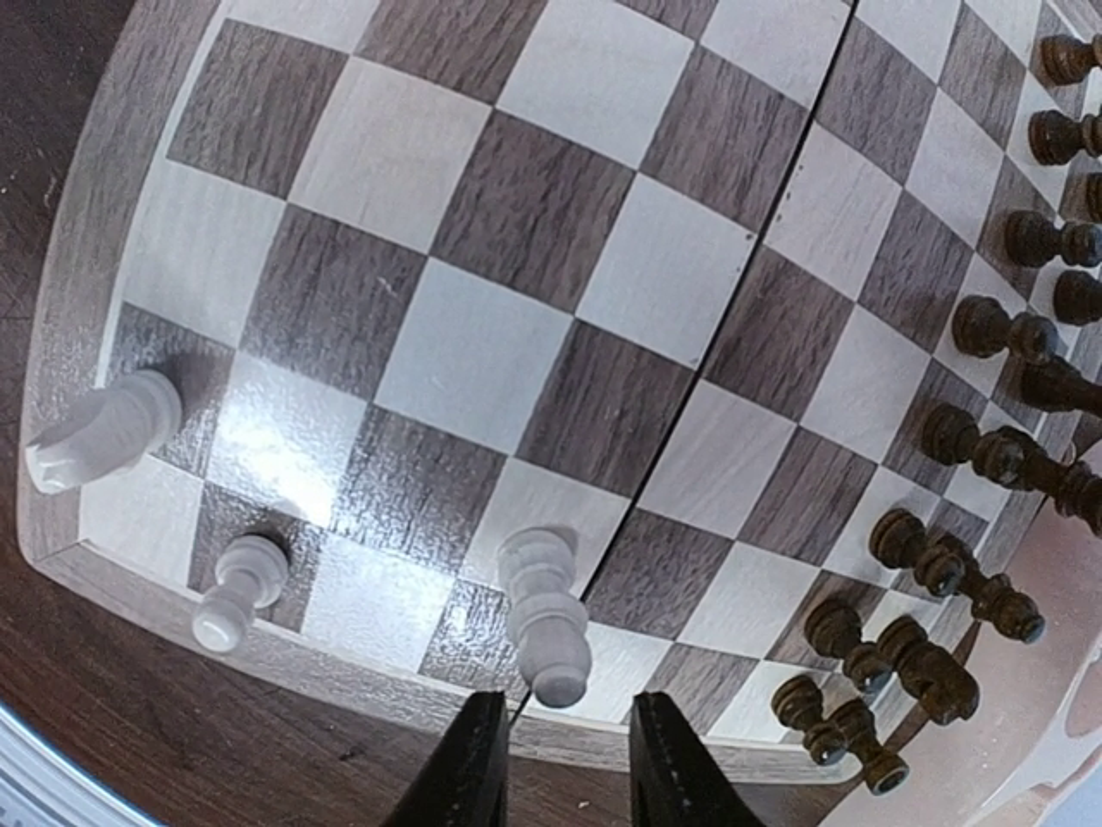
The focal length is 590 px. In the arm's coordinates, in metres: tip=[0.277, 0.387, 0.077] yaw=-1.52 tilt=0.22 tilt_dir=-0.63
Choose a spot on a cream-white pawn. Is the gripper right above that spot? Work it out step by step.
Cream-white pawn: pixel (548, 619)
Going straight down, the gripper lands at: (544, 608)
Gap right in the picture ≈ -0.001 m
Gap up in the picture ≈ 0.016 m
Picture right, in the arm's axes = (cos(yaw), sin(yaw)) = (cos(-1.52), sin(-1.52)) = (0.051, -0.999)
Picture up, in the arm's axes = (-sin(yaw), cos(yaw)) = (0.999, 0.051)
Move = gap right × picture right + gap up × picture up = -0.001 × (0.051, -0.999) + 0.016 × (0.999, 0.051) = (0.016, 0.002) m
Target = tip + move = (0.277, 0.387) + (0.016, 0.002) = (0.293, 0.389) m
Distance to move = √(0.016² + 0.002²) = 0.016 m
Lined up (within 0.02 m)? 0.016 < 0.02, so yes
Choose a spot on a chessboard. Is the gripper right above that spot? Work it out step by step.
Chessboard: pixel (603, 271)
Going straight down, the gripper lands at: (544, 608)
Gap right in the picture ≈ 0.014 m
Gap up in the picture ≈ 0.074 m
Picture right, in the arm's axes = (cos(yaw), sin(yaw)) = (cos(-1.52), sin(-1.52)) = (0.051, -0.999)
Picture up, in the arm's axes = (-sin(yaw), cos(yaw)) = (0.999, 0.051)
Move = gap right × picture right + gap up × picture up = 0.014 × (0.051, -0.999) + 0.074 × (0.999, 0.051) = (0.075, -0.010) m
Target = tip + move = (0.277, 0.387) + (0.075, -0.010) = (0.352, 0.377) m
Distance to move = √(0.075² + (-0.010)²) = 0.076 m
Lined up (within 0.02 m)? 0.076 ≥ 0.02, so no
